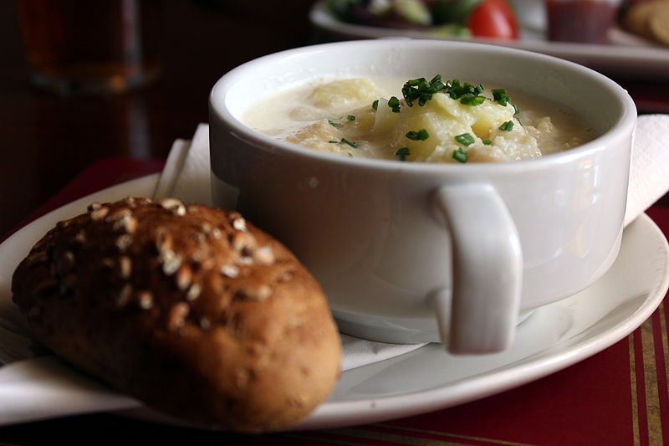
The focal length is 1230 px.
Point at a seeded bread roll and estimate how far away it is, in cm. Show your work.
Position in the image: (182, 311)
Endpoints: (29, 253), (338, 371)
Size in pixels = sqrt((338 - 29)^2 + (371 - 253)^2) = 331 px
Physical size: about 8.0 cm
Depth = focal length * physical size / size in pixels = 1230 * 8.0 / 331 = 29.7 cm
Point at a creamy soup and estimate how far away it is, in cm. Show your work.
Position in the image: (418, 121)
Endpoints: (245, 114), (594, 131)
Size in pixels = sqrt((594 - 245)^2 + (131 - 114)^2) = 349 px
Physical size: about 10.5 cm
Depth = focal length * physical size / size in pixels = 1230 * 10.5 / 349 = 37.0 cm
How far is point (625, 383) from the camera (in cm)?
35.0
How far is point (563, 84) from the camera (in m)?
0.400
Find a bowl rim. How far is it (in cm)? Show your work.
Position in the image: (363, 162)
Endpoints: (209, 105), (634, 119)
Size in pixels = sqrt((634 - 209)^2 + (119 - 105)^2) = 425 px
Physical size: about 11.6 cm
Depth = focal length * physical size / size in pixels = 1230 * 11.6 / 425 = 33.6 cm
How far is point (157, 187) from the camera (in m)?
0.432
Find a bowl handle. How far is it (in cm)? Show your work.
Position in the image: (478, 270)
Endpoints: (477, 183), (482, 352)
Size in pixels = sqrt((482 - 477)^2 + (352 - 183)^2) = 169 px
Physical size: about 4.2 cm
Depth = focal length * physical size / size in pixels = 1230 * 4.2 / 169 = 30.6 cm
